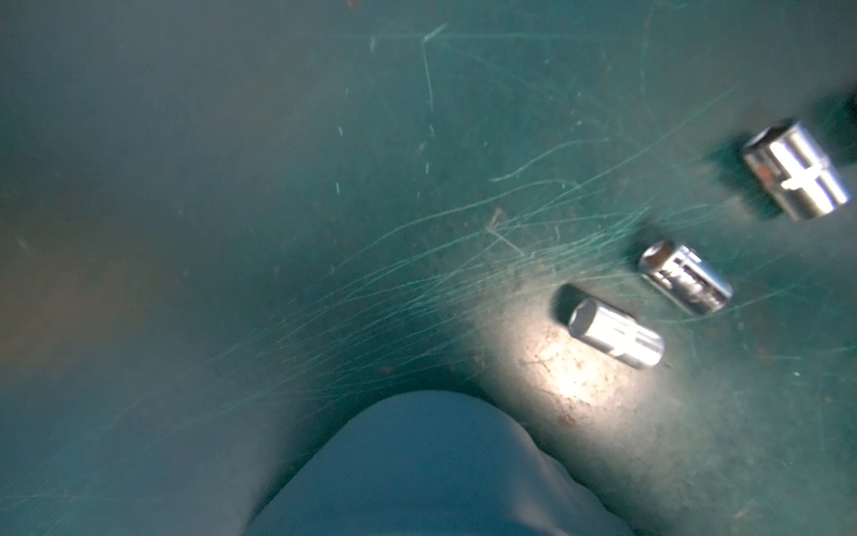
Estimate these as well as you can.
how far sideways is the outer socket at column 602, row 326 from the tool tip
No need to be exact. Right by 0.05 metres.
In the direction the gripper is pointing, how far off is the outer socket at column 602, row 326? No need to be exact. 0.01 metres.
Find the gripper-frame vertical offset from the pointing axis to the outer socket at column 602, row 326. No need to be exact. Up by 0.04 metres.
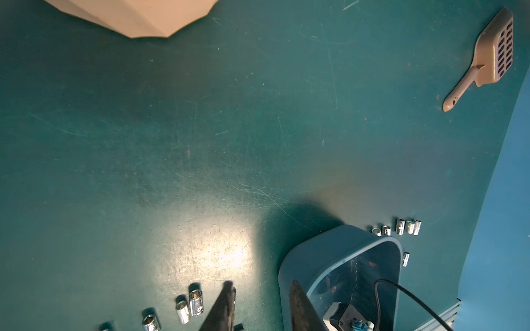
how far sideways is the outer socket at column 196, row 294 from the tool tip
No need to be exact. Left by 0.07 metres.
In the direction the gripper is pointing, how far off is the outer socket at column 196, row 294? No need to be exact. 0.06 metres.
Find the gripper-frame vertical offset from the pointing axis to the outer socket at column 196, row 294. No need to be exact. Down by 0.11 metres.
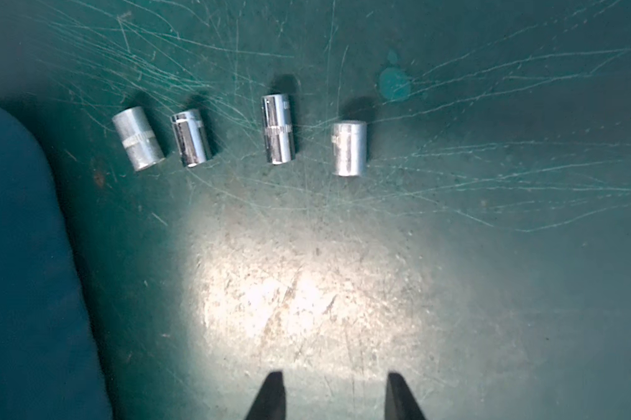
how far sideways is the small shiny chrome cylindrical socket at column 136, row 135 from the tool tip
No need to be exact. Left by 0.08 metres.
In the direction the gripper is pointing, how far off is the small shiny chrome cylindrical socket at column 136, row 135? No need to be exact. 0.10 metres.
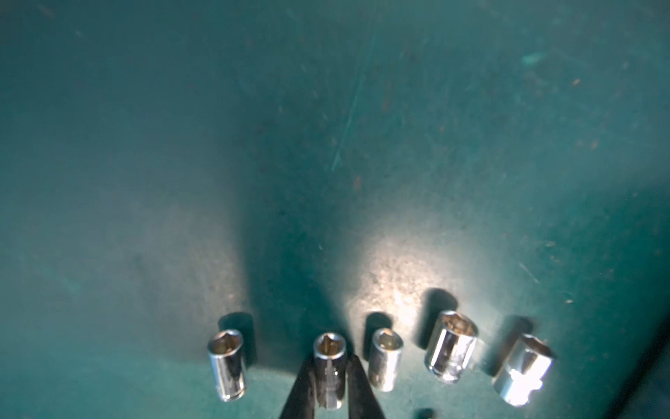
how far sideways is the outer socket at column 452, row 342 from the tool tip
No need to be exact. Right by 0.04 metres.
